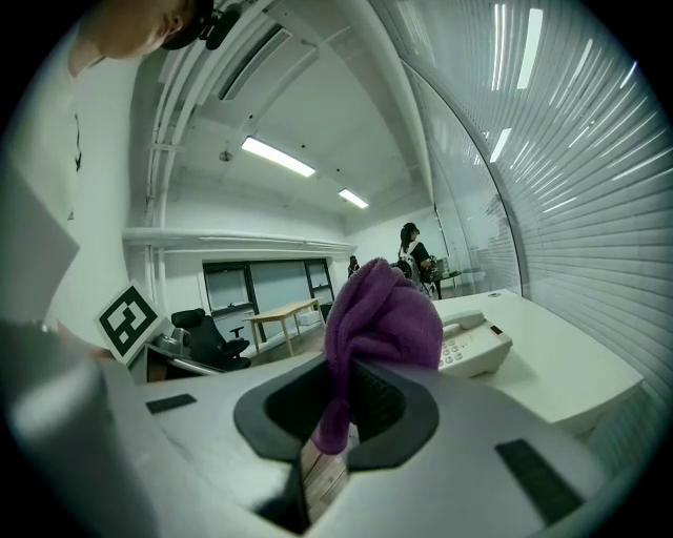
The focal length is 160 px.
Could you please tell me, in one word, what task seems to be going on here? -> Cleaning
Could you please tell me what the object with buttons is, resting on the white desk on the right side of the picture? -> A white telephone
Distance of the purple cloth at <384, 314> from the lens? Answer in a sentence. -> The depth of the purple cloth at <384, 314> is 0.10 meters.
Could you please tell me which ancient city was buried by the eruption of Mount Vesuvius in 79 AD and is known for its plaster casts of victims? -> Pompeii
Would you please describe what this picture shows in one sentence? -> A black gripper holds a purple cloth near a white telephone on a desk, in a bright white office with a few people, a wooden table and a black chair.
Is the surface at <392, 199> nearer than 2 meters to the camera or not? -> no
Tell me the distance from the viewpoint to the surface at <301, 307>. Answer in a sentence. -> The camera is separated from the surface at <301, 307> by 2.42 meters.
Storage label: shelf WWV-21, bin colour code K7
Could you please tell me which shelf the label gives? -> The label gives shelf WWV-21.
